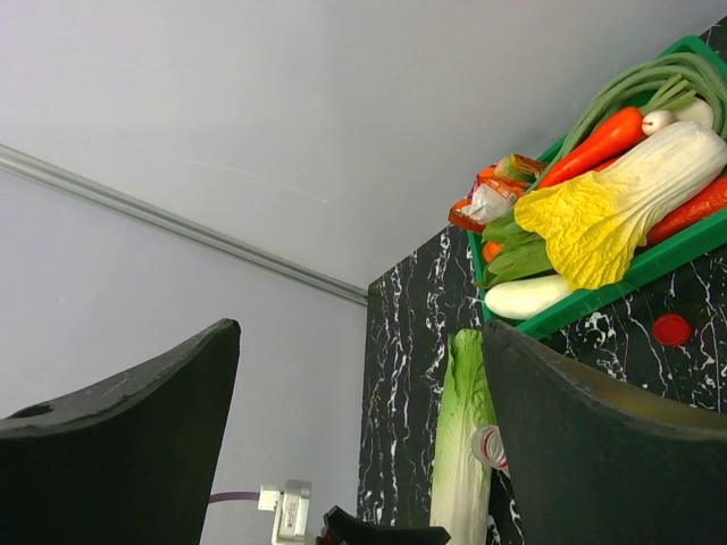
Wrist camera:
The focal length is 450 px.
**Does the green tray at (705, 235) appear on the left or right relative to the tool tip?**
right

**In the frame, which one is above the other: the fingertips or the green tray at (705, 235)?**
the green tray at (705, 235)

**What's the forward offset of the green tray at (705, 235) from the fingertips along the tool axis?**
23.1 cm

